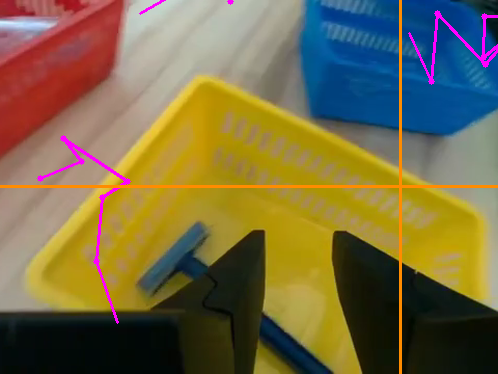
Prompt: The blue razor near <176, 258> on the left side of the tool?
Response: Yes

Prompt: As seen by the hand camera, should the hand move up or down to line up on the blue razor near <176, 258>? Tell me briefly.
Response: Shift down.

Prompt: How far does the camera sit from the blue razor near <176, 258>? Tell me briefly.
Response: Close to 6.0 inches.

